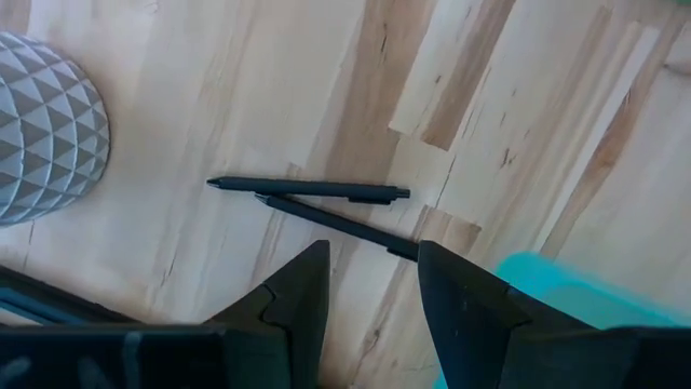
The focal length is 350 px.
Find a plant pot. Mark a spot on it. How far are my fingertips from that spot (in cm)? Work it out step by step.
Where the fingertips would meet: pixel (380, 259), depth ≈ 11.0 cm
Plant pot: pixel (44, 119), depth ≈ 20.4 cm
Ahead = object depth − fingertip depth = 20.4 − 11.0 = 9.4 cm
Right of the fingertips ≈ -18.9 cm
Down from the fingertips ≈ -6.5 cm
Straight-line distance = √(ahead² + right² + down²) = √(9.4² + (-18.9)² + (-6.5)²) = 22.1 cm
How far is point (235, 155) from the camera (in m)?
0.25
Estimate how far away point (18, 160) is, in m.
0.19
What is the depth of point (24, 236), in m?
0.28
